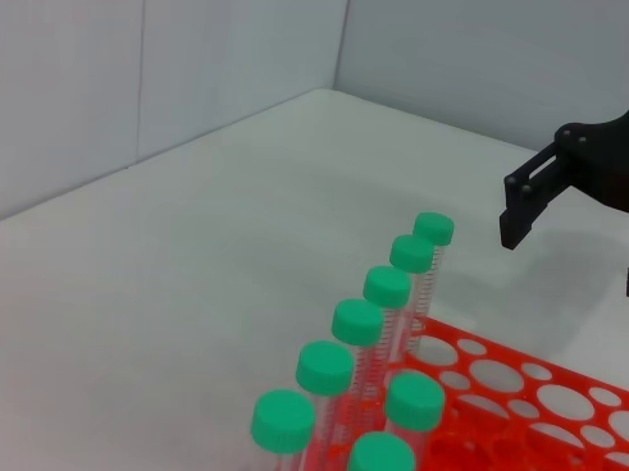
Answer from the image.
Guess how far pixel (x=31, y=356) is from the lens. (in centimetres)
Approximately 44.3 centimetres

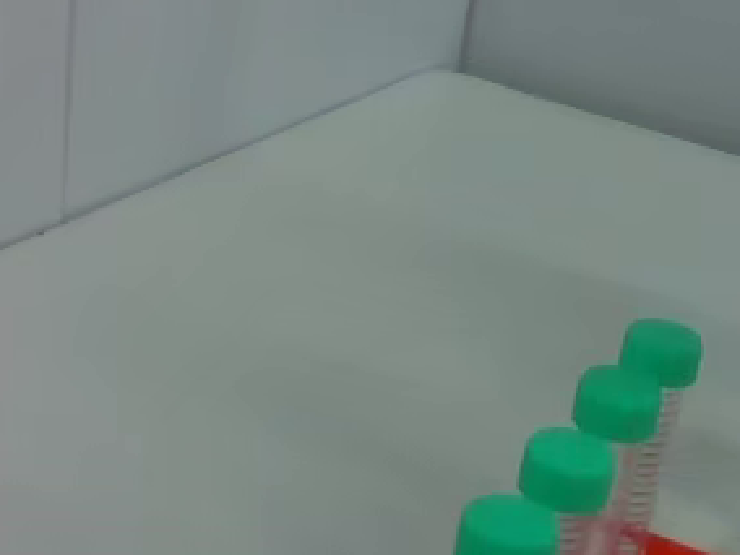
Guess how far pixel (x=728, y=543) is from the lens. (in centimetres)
Approximately 54.7 centimetres

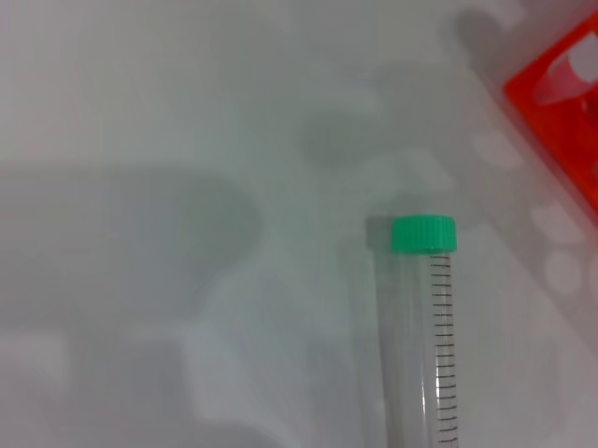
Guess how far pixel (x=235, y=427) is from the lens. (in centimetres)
Approximately 17.5 centimetres

